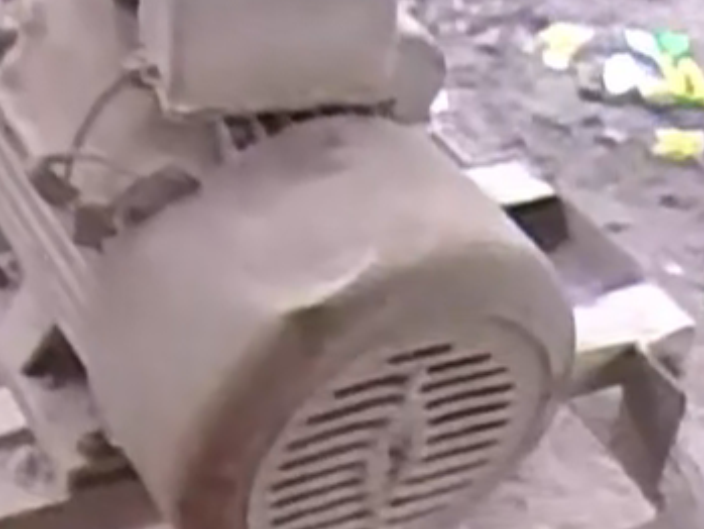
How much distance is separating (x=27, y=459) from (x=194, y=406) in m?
0.196

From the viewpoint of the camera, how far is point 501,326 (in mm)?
820

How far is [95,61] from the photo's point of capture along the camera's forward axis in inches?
35.67

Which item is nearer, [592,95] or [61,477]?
[61,477]

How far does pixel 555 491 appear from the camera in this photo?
1.919 m

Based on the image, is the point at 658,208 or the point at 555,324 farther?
the point at 658,208

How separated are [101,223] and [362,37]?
179 mm

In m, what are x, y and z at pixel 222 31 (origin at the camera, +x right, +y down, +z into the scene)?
(-0.071, -0.129, 0.843)

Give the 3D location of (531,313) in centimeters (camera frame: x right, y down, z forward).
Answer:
(9.6, 2.6, 82.9)

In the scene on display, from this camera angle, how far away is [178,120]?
0.855 m

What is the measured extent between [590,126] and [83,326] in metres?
1.756

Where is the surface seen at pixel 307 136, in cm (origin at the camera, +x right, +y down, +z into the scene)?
(-2.5, -7.1, 84.9)

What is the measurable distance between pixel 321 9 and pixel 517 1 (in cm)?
197.6

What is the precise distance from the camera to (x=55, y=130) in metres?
0.934

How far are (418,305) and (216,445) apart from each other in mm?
130

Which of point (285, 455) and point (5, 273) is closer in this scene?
point (285, 455)

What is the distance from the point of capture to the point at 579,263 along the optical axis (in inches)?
52.25

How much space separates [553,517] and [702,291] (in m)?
0.525

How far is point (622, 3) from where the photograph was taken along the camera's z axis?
285.5cm

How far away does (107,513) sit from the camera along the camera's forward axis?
958mm

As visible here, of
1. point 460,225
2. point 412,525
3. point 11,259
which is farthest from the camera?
point 11,259

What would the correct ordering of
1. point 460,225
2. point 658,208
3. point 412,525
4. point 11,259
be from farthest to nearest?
1. point 658,208
2. point 11,259
3. point 412,525
4. point 460,225

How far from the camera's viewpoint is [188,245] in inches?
32.26
